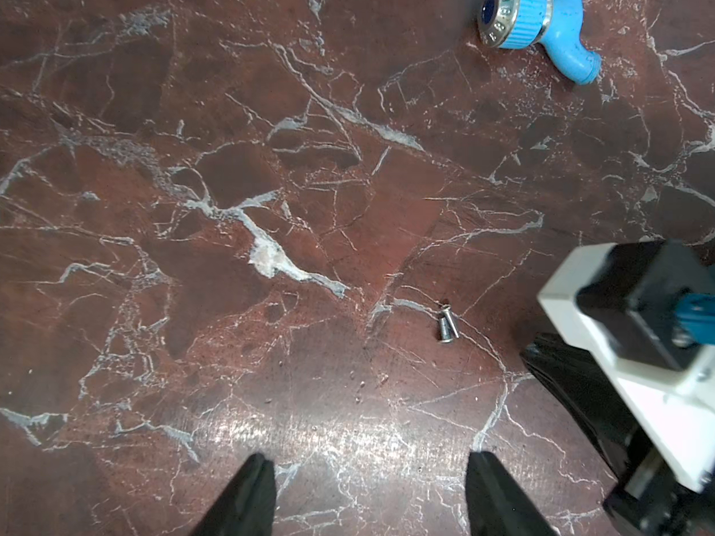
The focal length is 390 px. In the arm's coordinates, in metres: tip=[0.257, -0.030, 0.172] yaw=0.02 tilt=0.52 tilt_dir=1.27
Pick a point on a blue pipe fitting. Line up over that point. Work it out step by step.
Blue pipe fitting: pixel (528, 14)
Where the gripper would land: (326, 340)
Error right in the picture ≈ 0.120 m
Error up in the picture ≈ 0.189 m
Picture right, in the arm's axes = (cos(yaw), sin(yaw)) = (cos(0.02), sin(0.02)) = (1.000, 0.020)
Picture up, in the arm's axes = (-sin(yaw), cos(yaw)) = (-0.020, 1.000)
Move = error right × picture right + error up × picture up = 0.120 × (1.000, 0.020) + 0.189 × (-0.020, 1.000) = (0.116, 0.191) m
Goal = tip + move = (0.257, -0.030) + (0.116, 0.191) = (0.373, 0.161) m
Distance to move = √(0.116² + 0.191²) = 0.223 m
Already lined up (within 0.02 m)? 0.223 ≥ 0.02, so no
